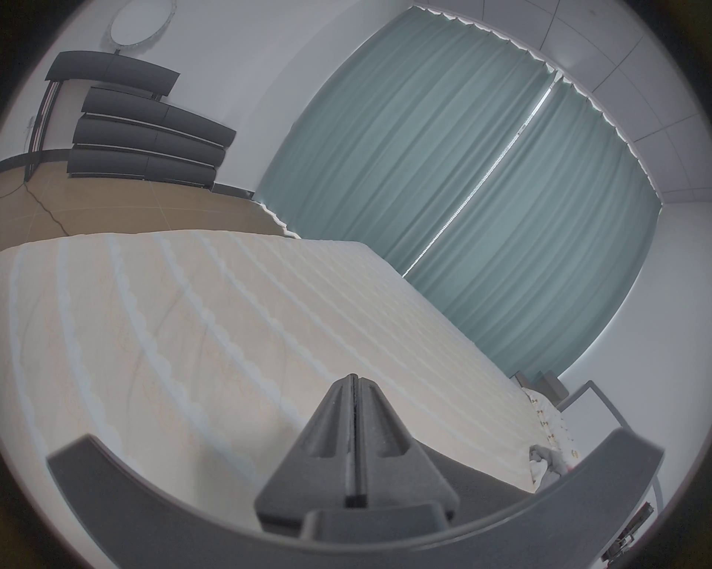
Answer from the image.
the depth at the spot at (212, 401), in m? Tell me briefly.
=> 0.13 meters, roughly.
Say whether the spot at (251, 120) is located less than 0.6 meters from the camera that shot this. Write 1 for yes and 0 for no.
=> 0
What's the distance from my viewpoint to the spot at (523, 241), in m? Tell me briefly.
=> 1.06 meters.
How far is the spot at (401, 239) from where the picture was taken, in m? Tell me briefly.
=> 1.37 meters from the camera.
Range to the spot at (270, 135), in m? Answer in a sentence.
=> It's roughly 1.38 meters from the lens.
camera to the spot at (361, 127) distance pls
Report lengths in m. Answer in a sentence.
=> I'd say 1.30 meters.
Could you work out the distance between the spot at (270, 135) and the spot at (212, 401), in m? Tell me briefly.
=> About 2.02 meters apart.
How far is the spot at (523, 241) located from the spot at (361, 127), in m? Answer in a sentence.
=> The distance is about 1.51 meters.
